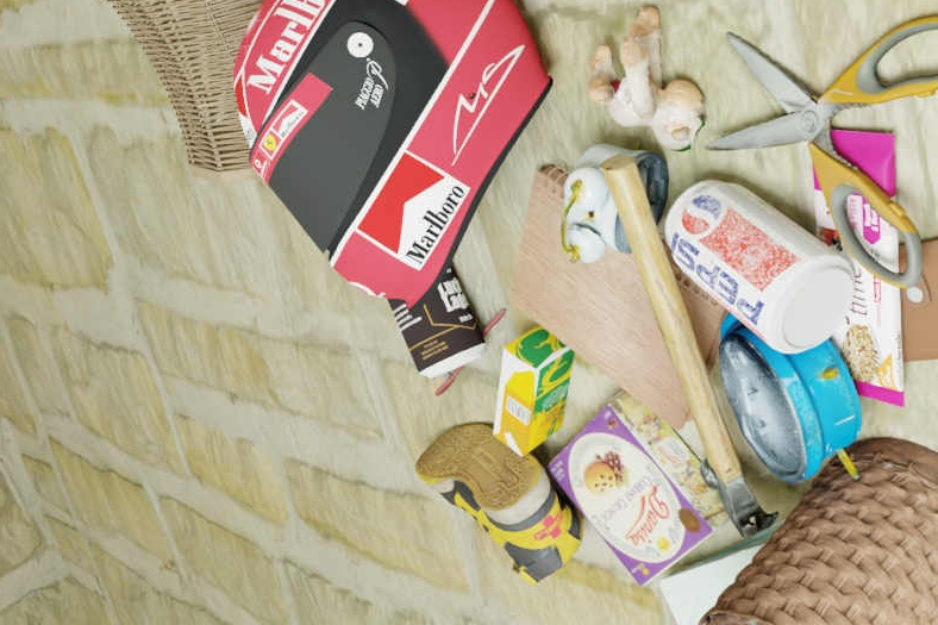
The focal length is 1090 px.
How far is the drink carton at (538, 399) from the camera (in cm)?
104.9
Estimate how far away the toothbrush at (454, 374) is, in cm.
113.8
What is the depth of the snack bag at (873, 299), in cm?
76.7
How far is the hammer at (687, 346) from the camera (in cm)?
83.5
